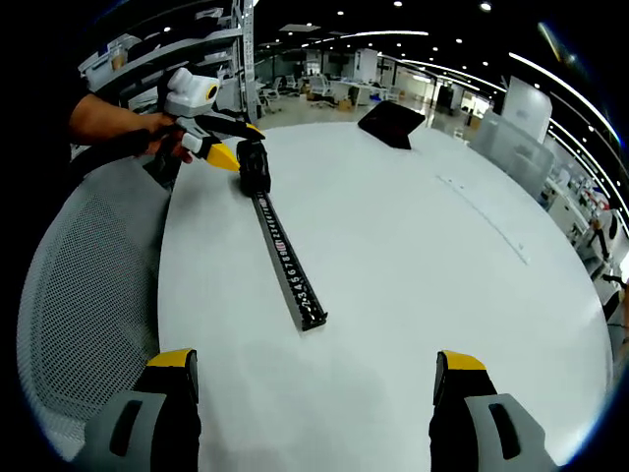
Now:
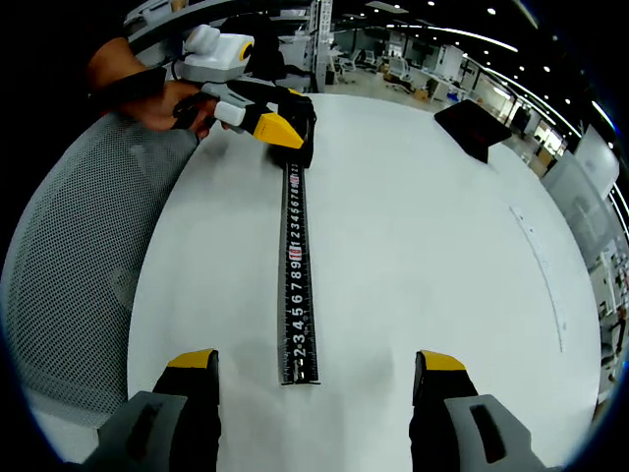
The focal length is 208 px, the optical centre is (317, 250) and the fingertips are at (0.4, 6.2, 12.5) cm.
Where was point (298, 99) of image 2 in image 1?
[250, 141]
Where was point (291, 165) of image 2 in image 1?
[257, 193]
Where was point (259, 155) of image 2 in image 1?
[229, 190]
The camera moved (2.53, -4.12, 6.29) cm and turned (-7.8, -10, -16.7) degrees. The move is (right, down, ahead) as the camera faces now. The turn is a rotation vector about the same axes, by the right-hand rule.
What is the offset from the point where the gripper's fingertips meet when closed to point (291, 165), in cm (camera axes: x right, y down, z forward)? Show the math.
Same point in image 1: (257, 193)
Lens distortion: too large to triangulate
Estimated depth ≈ 23.2 cm
Right of the camera ≈ -3.1 cm
Down from the camera ≈ -10.1 cm
From the fingertips = (right, down, depth) - fingertips = (-3.1, -10.1, 23.2) - (0.4, 6.2, 12.5) = (-3.5, -16.3, 10.7) cm
Is that point where the fingertips would close? no
